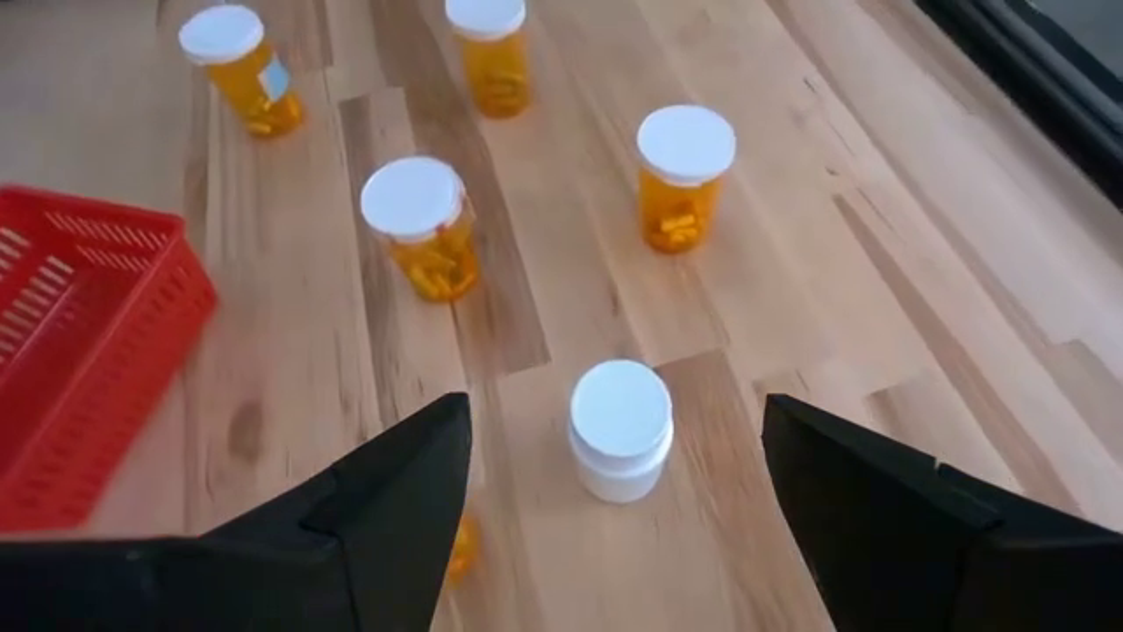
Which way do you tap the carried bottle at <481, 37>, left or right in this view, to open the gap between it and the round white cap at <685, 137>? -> left
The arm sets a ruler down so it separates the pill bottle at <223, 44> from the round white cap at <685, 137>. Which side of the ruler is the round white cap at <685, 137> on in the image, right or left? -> right
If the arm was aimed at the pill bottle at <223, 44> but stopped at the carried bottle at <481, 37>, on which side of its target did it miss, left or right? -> right
